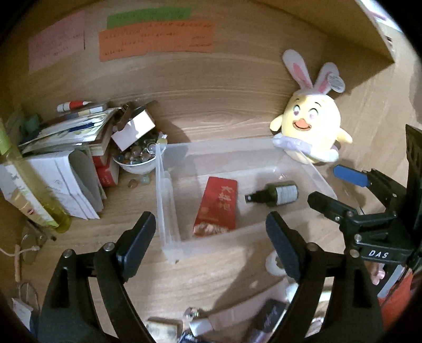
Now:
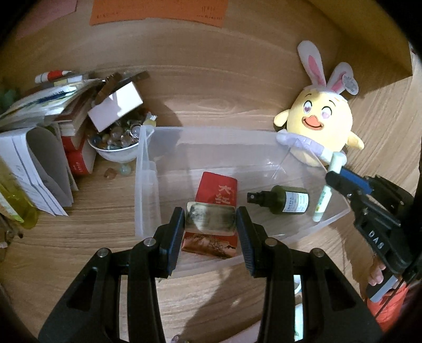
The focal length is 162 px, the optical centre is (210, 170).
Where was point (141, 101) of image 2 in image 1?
[154, 125]
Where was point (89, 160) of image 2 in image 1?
[115, 174]
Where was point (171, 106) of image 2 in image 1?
[178, 124]
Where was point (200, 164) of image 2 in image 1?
[206, 171]
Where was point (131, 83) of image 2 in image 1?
[144, 111]
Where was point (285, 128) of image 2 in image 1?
[280, 132]
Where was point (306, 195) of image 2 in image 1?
[294, 187]
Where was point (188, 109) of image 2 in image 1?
[192, 125]
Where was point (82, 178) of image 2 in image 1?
[108, 188]
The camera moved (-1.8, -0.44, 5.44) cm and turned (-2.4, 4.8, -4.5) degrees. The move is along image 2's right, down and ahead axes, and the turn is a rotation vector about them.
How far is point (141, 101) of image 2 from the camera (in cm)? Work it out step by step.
Same point in image 1: (154, 125)
Lens distortion: too large to triangulate
Depth ≈ 17.9 cm
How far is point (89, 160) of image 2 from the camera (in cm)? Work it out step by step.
Same point in image 1: (115, 174)
Lens distortion: too large to triangulate
Depth ≈ 18.5 cm
